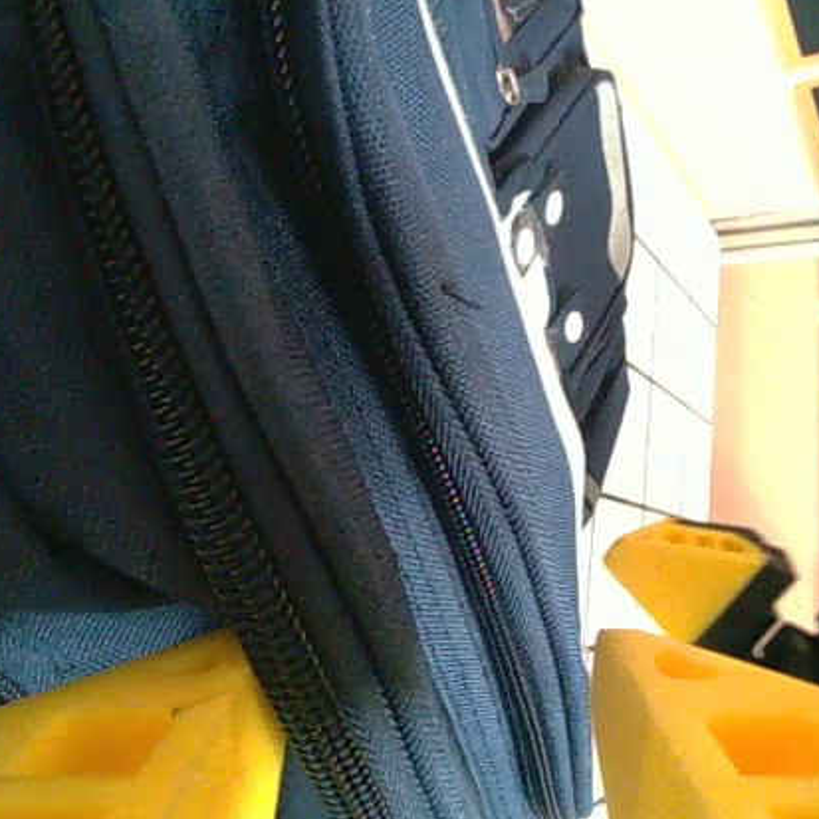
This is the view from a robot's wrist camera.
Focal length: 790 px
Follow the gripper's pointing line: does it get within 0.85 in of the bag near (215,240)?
no
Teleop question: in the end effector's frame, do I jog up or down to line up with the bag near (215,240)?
It's up in the gripper's frame.
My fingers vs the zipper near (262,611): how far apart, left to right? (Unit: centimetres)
Estimate: 1.8 cm left.
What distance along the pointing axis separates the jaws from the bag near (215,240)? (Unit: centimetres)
1.6 cm.
